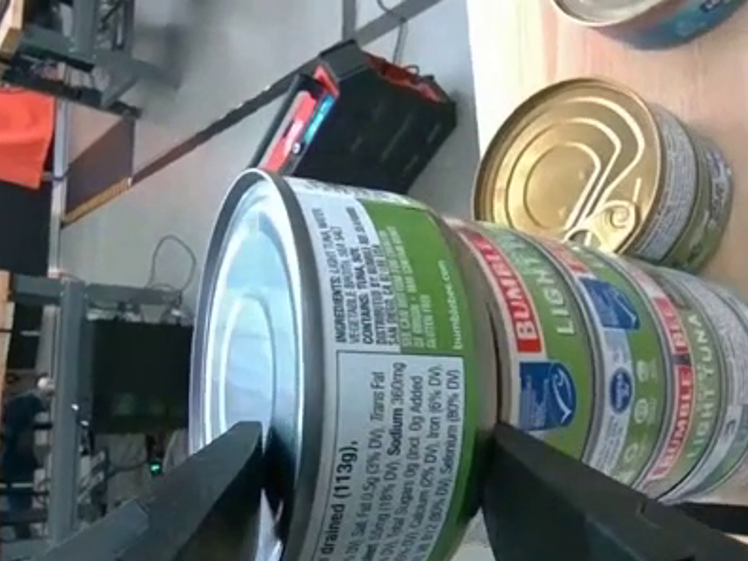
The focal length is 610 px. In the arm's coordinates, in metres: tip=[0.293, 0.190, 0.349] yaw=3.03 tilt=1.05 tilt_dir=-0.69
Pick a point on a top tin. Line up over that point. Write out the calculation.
Top tin: at (571, 172)
Spot straight below the gripper: (709, 444)
Offset right in the picture: about -0.048 m
Offset up in the picture: about 0.105 m
Picture right, in the arm's axes = (cos(yaw), sin(yaw)) = (cos(3.03), sin(3.03)) = (-0.994, 0.111)
Picture up, in the arm's axes = (-sin(yaw), cos(yaw)) = (-0.111, -0.994)
Move = offset right * picture right + offset up * picture up = -0.048 * (-0.994, 0.111) + 0.105 * (-0.111, -0.994) = (0.036, -0.110) m
Target = tip + move = (0.293, 0.190) + (0.036, -0.110) = (0.329, 0.080) m
Distance to move = sqrt(0.036^2 + (-0.110)^2) = 0.116 m
Already lined up (within 0.02 m)? 0.116 >= 0.02, so no
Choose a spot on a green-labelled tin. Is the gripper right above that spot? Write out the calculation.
Green-labelled tin: at (629, 357)
Spot straight below the gripper: (709, 444)
Offset right in the picture: about 0.011 m (measured parallel to the ground, though from here the point appears left of the landing spot)
Offset up in the picture: about 0.020 m
Picture right, in the arm's axes = (cos(yaw), sin(yaw)) = (cos(3.03), sin(3.03)) = (-0.994, 0.111)
Picture up, in the arm's axes = (-sin(yaw), cos(yaw)) = (-0.111, -0.994)
Move = offset right * picture right + offset up * picture up = 0.011 * (-0.994, 0.111) + 0.020 * (-0.111, -0.994) = (-0.013, -0.019) m
Target = tip + move = (0.293, 0.190) + (-0.013, -0.019) = (0.280, 0.171) m
Distance to move = sqrt((-0.013)^2 + (-0.019)^2) = 0.023 m
Lined up (within 0.02 m)? 0.023 >= 0.02, so no
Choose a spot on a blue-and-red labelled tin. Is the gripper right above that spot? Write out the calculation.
Blue-and-red labelled tin: at (646, 31)
Spot straight below the gripper: (709, 444)
Offset right in the picture: about -0.033 m
Offset up in the picture: about 0.174 m
Picture right, in the arm's axes = (cos(yaw), sin(yaw)) = (cos(3.03), sin(3.03)) = (-0.994, 0.111)
Picture up, in the arm's axes = (-sin(yaw), cos(yaw)) = (-0.111, -0.994)
Move = offset right * picture right + offset up * picture up = -0.033 * (-0.994, 0.111) + 0.174 * (-0.111, -0.994) = (0.013, -0.177) m
Target = tip + move = (0.293, 0.190) + (0.013, -0.177) = (0.306, 0.013) m
Distance to move = sqrt(0.013^2 + (-0.177)^2) = 0.177 m
Lined up (within 0.02 m)? 0.177 >= 0.02, so no
